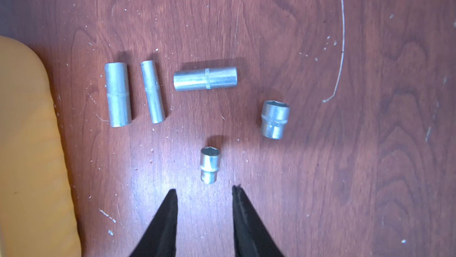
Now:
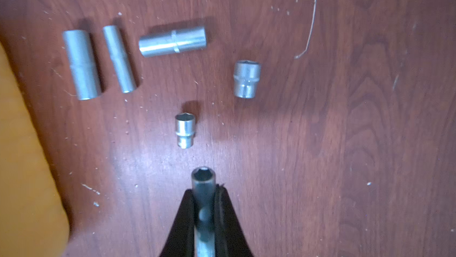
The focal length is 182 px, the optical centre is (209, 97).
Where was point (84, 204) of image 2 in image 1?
[98, 231]
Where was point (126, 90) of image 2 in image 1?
[155, 120]
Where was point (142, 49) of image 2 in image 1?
[176, 84]
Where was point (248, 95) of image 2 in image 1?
[275, 135]
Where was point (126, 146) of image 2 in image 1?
[148, 175]
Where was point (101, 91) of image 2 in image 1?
[131, 118]
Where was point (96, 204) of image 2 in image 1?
[110, 232]
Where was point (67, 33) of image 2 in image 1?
[108, 65]
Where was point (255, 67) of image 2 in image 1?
[284, 110]
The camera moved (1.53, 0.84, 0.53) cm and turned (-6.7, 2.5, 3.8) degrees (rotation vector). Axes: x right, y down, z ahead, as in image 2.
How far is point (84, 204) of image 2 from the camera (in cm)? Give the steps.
In image 1: (98, 231)
Lens distortion: small, but non-square pixels can throw off triangulation
Estimated depth ≈ 17.2 cm
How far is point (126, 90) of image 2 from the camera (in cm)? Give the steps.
In image 1: (155, 120)
Lens distortion: small
With the camera's turn undone = (155, 120) rotated by (6.7, -2.5, -3.8) degrees = (148, 103)
Disparity in x = 148 - 126 = 22 px
Pixels from centre = 148 - 209 = -61 px
Depth = (focal length × move right - pixels from centre × move ahead) / disparity = (182 × 1.53 - (-61) × 0.53) / 22 = (278.46 - (-32.33)) / 22 = 310.79 / 22 = 14.1 cm
